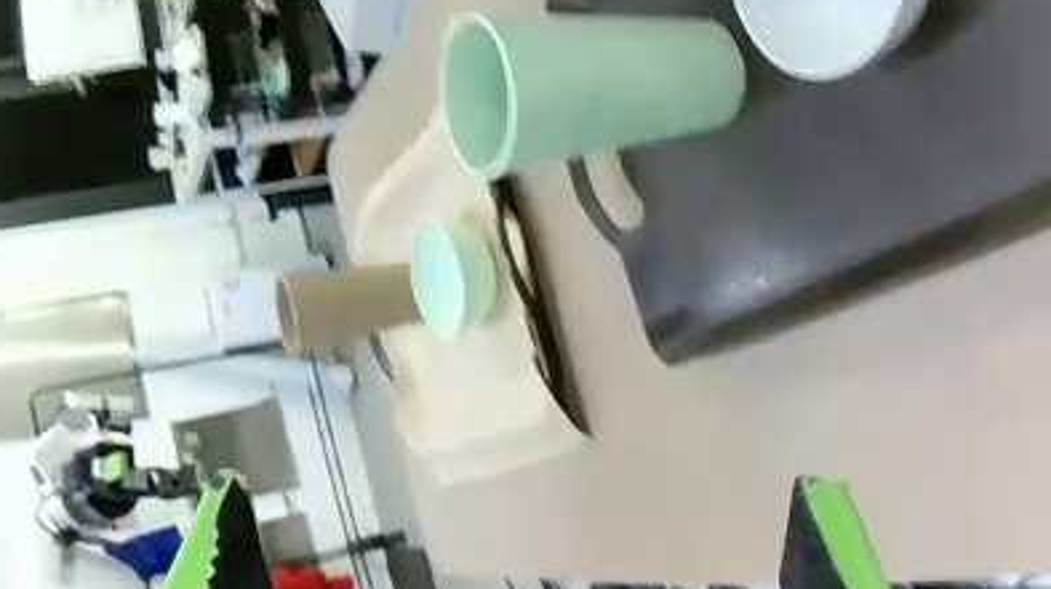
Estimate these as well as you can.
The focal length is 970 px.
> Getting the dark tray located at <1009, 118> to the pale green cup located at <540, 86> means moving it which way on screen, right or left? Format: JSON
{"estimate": "left"}
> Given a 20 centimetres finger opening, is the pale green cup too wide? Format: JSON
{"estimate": false}
